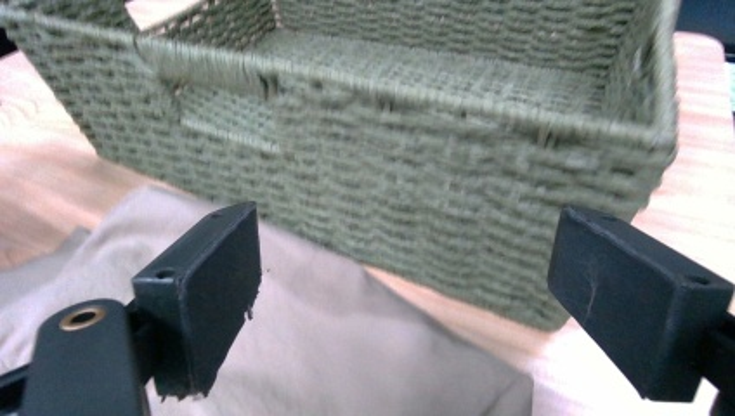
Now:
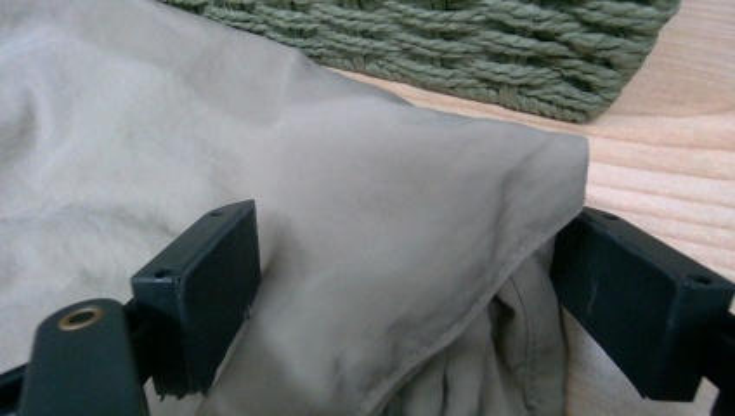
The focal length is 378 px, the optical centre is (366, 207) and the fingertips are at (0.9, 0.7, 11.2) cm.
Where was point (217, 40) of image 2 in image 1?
[307, 253]
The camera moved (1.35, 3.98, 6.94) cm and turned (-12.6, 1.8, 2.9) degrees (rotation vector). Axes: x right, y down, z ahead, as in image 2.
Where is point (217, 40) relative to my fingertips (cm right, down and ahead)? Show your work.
Match in image 1: (307, 253)
Lens distortion: small
Corrected for the turn = (307, 253) rotated by (12.6, -1.8, -2.9) degrees = (295, 173)
Parallax in y = 173 - 40 = 133 px
Pixels from centre = 173 - 207 = -34 px
Depth = (focal length * move down - pixels from centre * move ahead) / parallax = (378 * 3.98 - (-34) * 6.94) / 133 = (1504.44 - (-235.96)) / 133 = 1740.4 / 133 = 13.1 cm
Right of the camera = (x - centre x) * depth / focal length = (217 - 366) * 13.1 / 378 = -5.2 cm
Down from the camera = (y - centre y) * depth / focal length = (40 - 207) * 13.1 / 378 = -5.8 cm
From the fingertips = (right, down, depth) - fingertips = (-5.2, -5.8, 13.1) - (0.9, 0.7, 11.2) = (-6.1, -6.5, 1.9) cm
Would the fingertips close on that exact spot? no
